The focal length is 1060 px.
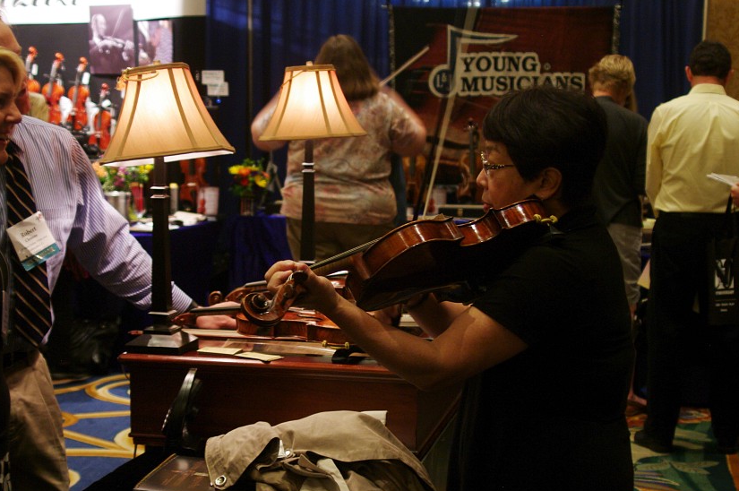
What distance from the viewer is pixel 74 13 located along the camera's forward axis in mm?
8150

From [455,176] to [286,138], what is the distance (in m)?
4.34

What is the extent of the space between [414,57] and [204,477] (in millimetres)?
5979

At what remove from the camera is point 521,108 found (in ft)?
5.74

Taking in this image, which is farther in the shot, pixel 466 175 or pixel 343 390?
pixel 466 175

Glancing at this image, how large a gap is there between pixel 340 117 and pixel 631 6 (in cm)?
503

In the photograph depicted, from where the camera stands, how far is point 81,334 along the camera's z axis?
232 inches

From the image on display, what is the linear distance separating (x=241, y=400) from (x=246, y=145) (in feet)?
20.1

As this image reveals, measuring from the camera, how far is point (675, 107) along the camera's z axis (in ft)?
15.1

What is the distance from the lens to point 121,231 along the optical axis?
274 centimetres

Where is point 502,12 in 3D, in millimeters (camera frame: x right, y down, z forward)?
(927, -1626, 7514)

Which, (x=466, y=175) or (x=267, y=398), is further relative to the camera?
(x=466, y=175)

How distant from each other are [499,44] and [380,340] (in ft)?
20.0

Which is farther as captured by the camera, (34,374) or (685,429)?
(685,429)

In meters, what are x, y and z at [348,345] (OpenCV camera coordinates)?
(-0.05, 0.22, 2.30)

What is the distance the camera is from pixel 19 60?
207 cm

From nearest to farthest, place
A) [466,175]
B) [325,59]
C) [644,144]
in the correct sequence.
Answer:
[325,59] < [644,144] < [466,175]

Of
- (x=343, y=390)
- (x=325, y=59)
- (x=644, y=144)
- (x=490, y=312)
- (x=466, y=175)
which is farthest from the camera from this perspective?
(x=466, y=175)

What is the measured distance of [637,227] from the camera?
186 inches

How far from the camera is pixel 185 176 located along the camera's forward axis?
7629 millimetres

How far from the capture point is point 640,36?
7.65 m

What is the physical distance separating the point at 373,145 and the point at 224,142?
1.60 m

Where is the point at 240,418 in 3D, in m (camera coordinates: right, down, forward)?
(-0.27, 0.37, 2.22)
